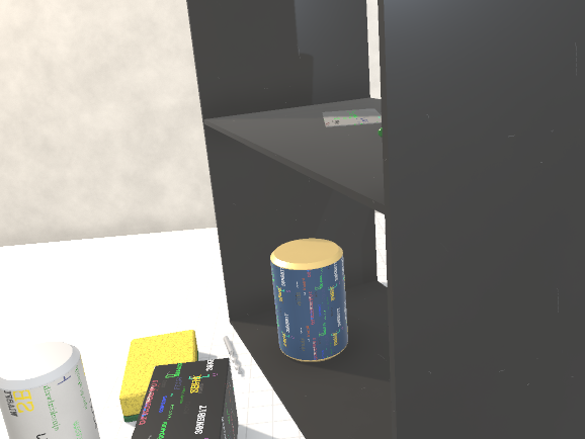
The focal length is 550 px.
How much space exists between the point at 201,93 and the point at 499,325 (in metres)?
0.392

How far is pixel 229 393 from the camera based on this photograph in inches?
17.81

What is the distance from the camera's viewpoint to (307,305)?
54.3 centimetres

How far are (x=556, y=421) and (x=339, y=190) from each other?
21.3cm

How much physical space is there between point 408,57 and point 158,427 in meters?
0.306

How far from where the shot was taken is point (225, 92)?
0.588 meters

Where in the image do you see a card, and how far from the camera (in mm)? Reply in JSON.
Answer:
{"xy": [351, 117], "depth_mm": 517}

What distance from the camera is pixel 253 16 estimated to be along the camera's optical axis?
0.578 m

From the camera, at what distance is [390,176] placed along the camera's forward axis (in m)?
0.256

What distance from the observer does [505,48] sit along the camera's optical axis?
0.856 feet

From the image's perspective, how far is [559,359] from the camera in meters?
0.341

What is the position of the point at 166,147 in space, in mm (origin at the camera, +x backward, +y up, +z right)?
(-956, 124, -215)

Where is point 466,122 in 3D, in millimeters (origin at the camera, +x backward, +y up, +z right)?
(-264, 47, 84)

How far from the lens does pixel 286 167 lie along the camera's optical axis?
639 millimetres

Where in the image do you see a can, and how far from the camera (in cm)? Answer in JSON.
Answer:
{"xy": [310, 298], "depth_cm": 54.0}

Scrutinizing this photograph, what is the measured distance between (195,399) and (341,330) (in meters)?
0.190
